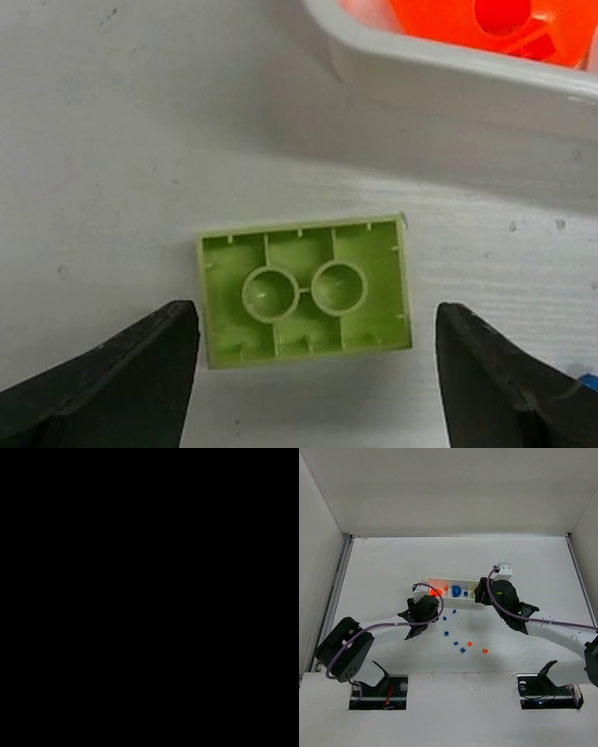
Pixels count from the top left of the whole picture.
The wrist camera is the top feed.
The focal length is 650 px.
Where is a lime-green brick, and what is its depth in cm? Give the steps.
Position in the image: (305, 293)
Opposite edges: (203, 302), (404, 283)
Span in pixels = sqrt((404 - 203)**2 + (302 - 283)**2) = 202 px
Real span ~ 4.6 cm
Depth = focal length * real span / span in pixels = 650 * 4.6 / 202 = 14.8 cm
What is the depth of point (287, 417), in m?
0.171
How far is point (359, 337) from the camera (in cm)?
15.2
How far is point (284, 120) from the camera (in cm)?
17.1
